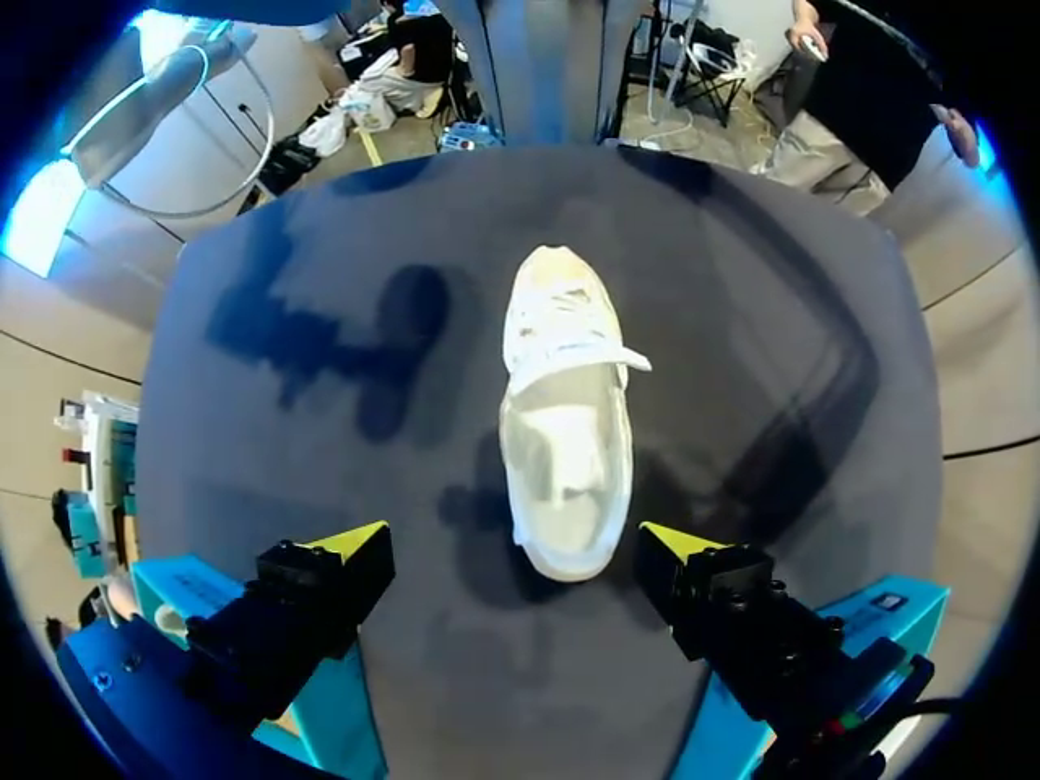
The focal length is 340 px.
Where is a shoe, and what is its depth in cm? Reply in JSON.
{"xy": [569, 361], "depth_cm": 16.3}
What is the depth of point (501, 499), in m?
0.314
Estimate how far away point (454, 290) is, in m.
0.360
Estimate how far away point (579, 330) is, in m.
0.231
